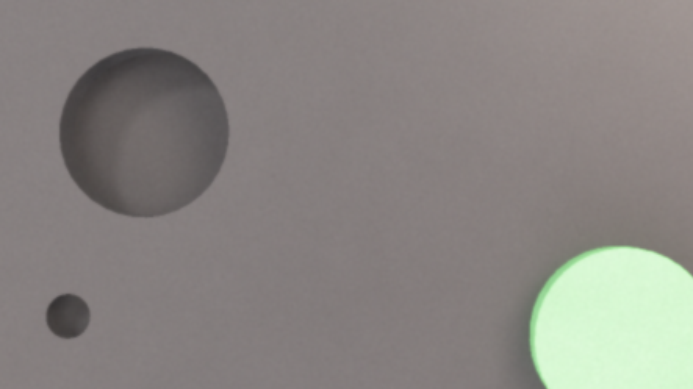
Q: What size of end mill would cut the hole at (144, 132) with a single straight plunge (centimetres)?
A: 3.3
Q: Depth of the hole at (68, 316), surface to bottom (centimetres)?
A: 0.9
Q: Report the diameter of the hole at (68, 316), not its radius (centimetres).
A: 0.9
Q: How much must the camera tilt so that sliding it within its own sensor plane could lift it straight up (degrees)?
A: 89
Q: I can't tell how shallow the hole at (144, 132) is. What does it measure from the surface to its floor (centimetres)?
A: 1.8
